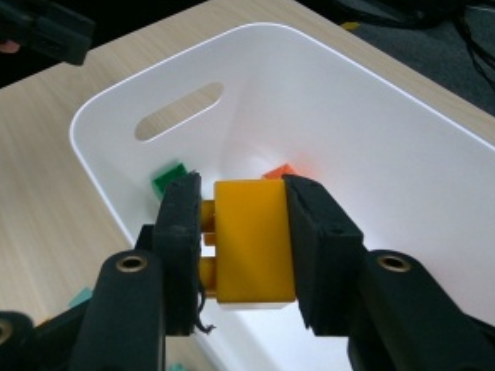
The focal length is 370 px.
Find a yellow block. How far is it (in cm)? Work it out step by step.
Pixel: (253, 257)
Edges: (255, 180), (255, 303)
Apparent size = 303 - 180 = 123 px
Real size: about 3.3 cm
Depth = focal length * real size / apparent size = 370 * 3.3 / 123 = 9.9 cm
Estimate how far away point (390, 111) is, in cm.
24.1
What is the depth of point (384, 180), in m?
0.274
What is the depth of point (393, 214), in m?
0.283
